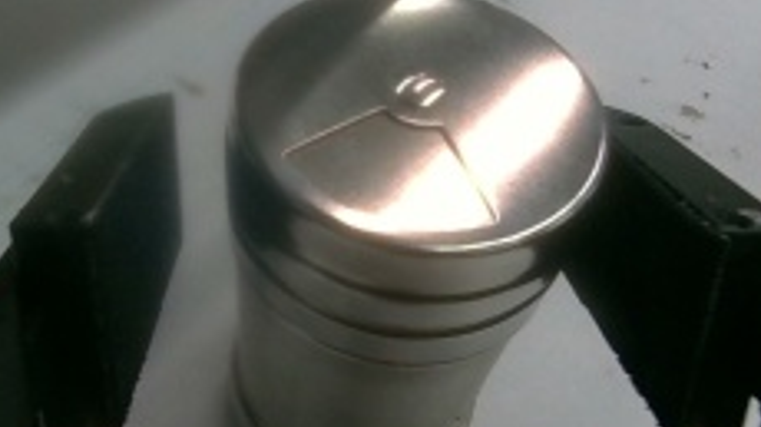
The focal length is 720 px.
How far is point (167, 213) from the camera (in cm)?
9.9
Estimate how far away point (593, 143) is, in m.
0.063
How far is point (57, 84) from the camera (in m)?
0.185
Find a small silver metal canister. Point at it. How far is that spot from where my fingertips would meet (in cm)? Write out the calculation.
Where the fingertips would meet: at (356, 174), depth ~ 11.4 cm
Small silver metal canister: at (418, 134), depth ~ 6.2 cm
Forward = object depth - fingertip depth = 6.2 - 11.4 = -5.2 cm
Right of the fingertips ~ 0.1 cm
Down from the fingertips ~ -0.7 cm
Total distance = sqrt(forward**2 + right**2 + down**2) = sqrt((-5.2)**2 + 0.1**2 + (-0.7)**2) = 5.2 cm
